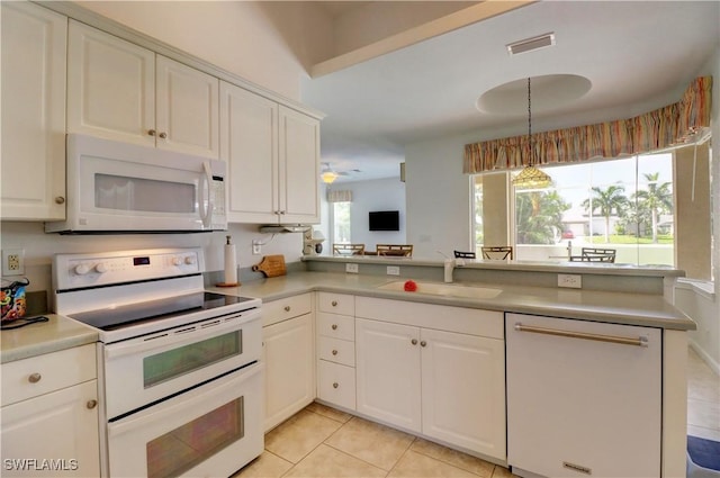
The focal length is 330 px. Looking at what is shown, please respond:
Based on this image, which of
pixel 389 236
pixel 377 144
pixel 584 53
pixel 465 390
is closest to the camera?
pixel 465 390

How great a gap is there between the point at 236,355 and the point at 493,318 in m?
1.30

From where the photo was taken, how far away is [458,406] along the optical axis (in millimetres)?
1758

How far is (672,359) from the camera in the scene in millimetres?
1300

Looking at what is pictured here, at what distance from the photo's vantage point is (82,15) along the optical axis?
144cm

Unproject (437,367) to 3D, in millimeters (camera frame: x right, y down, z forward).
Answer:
(421, 700, 1809)

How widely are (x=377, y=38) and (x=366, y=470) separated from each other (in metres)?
3.22

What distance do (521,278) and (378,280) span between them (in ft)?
3.17

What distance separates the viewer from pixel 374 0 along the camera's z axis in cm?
291

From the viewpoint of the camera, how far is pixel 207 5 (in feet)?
7.32

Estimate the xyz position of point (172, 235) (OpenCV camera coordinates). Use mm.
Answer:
(-1151, -21, 2035)

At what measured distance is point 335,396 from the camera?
2205mm

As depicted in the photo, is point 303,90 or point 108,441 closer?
point 108,441

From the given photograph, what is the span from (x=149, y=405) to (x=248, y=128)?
1.63 meters

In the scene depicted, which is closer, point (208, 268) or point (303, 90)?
point (208, 268)

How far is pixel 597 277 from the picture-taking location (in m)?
1.91

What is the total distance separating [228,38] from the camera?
2373 mm

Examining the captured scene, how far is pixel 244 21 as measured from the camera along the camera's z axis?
2479 millimetres

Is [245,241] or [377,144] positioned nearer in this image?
[245,241]

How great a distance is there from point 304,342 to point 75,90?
1746mm

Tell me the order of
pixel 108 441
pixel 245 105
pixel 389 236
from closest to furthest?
pixel 108 441 < pixel 245 105 < pixel 389 236

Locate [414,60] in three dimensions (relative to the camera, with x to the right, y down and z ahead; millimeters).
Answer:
(453, -1484, 2748)

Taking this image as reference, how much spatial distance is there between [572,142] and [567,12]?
7.99 ft
